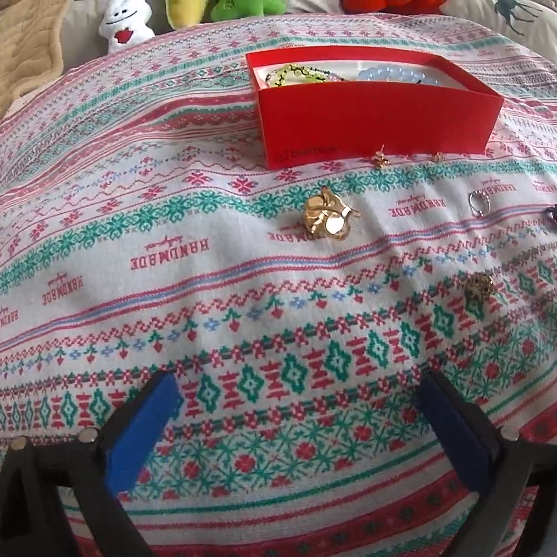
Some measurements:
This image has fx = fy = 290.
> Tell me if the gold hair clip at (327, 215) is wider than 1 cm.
yep
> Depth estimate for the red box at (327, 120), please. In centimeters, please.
14.4 cm or so.
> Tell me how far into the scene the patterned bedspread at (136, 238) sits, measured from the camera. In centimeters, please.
12.7 cm or so.
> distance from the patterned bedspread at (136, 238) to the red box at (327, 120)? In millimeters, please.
About 123 mm.
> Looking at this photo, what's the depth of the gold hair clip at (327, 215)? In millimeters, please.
Looks like 137 mm.
